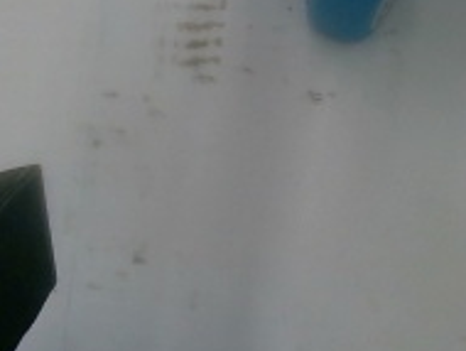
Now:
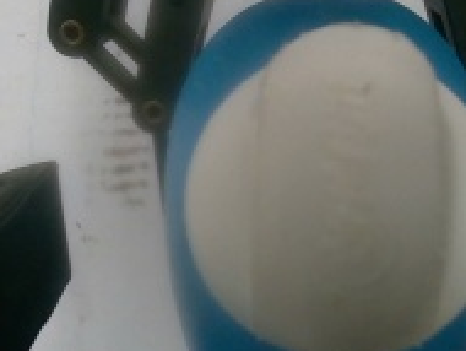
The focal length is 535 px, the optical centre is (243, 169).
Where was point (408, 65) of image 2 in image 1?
moved
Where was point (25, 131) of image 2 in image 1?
[97, 0]
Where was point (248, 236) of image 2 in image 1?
moved
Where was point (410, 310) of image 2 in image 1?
moved
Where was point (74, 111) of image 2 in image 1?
out of view
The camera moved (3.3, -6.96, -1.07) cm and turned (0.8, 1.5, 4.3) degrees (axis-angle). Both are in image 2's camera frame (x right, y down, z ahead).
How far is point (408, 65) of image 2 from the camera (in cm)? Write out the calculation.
Match in image 1: it moved, so can't triangulate
Depth by eye ≈ 6.2 cm
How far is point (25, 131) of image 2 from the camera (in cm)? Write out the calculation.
Match in image 1: (97, 0)
Lens distortion: small
With the camera's turn undone = (97, 0) rotated by (-0.8, -1.5, -4.3) degrees = (70, 19)
Shift in y = 19 − 131 = -112 px
Pixels from centre = 19 − 169 = -150 px
Depth = (focal length × move down − pixels from centre × move ahead) / shift = (535 × (-6.96) − (-150) × (-1.07)) / (-112) = (-3723.6 − 160.5) / (-112) = -3884.1 / (-112) = 34.7 cm
